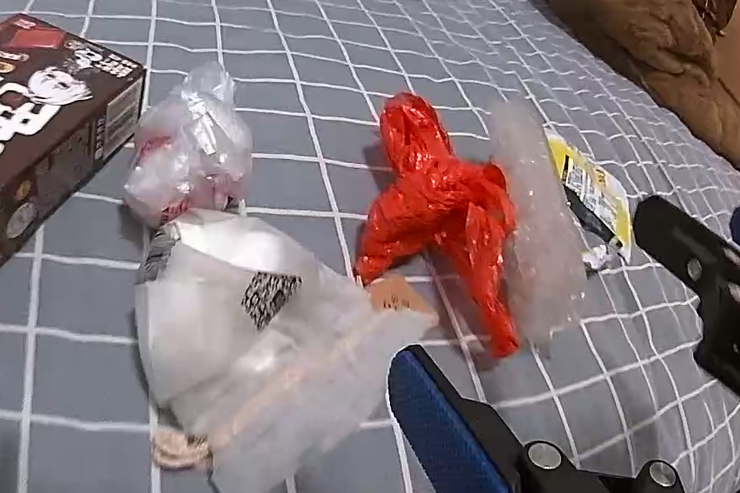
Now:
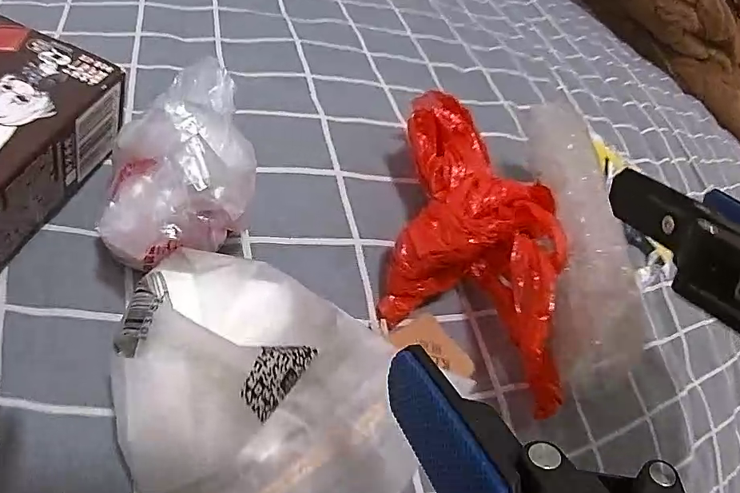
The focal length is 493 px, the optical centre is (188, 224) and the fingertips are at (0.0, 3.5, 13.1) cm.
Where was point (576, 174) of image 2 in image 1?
[527, 158]
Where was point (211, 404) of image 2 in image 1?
[217, 320]
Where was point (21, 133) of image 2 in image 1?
[64, 111]
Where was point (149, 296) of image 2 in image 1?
[167, 238]
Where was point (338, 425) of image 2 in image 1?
[321, 346]
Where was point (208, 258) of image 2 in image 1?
[214, 214]
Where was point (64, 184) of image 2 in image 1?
[93, 159]
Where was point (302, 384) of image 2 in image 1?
[290, 310]
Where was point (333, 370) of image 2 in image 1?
[317, 305]
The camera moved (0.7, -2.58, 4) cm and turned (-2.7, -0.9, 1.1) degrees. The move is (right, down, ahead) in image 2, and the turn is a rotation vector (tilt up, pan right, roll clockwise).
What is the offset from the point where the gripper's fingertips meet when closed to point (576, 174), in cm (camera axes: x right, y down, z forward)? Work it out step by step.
In image 1: (527, 158)
Lens distortion: too large to triangulate
Estimated depth ≈ 17.4 cm
Right of the camera ≈ 17.9 cm
Down from the camera ≈ -2.3 cm
Offset = (right, down, depth) − fingertips = (17.9, -2.3, 17.4) − (0.0, 3.5, 13.1) = (17.9, -5.8, 4.3) cm
Would closing now pinch that exact spot? no
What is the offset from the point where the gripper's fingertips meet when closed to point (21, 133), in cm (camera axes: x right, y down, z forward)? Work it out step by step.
In image 1: (64, 111)
Lens distortion: too large to triangulate
Estimated depth ≈ 16.3 cm
Right of the camera ≈ -5.8 cm
Down from the camera ≈ -3.2 cm
Offset = (right, down, depth) − fingertips = (-5.8, -3.2, 16.3) − (0.0, 3.5, 13.1) = (-5.8, -6.7, 3.2) cm
Would closing now pinch that exact spot? no
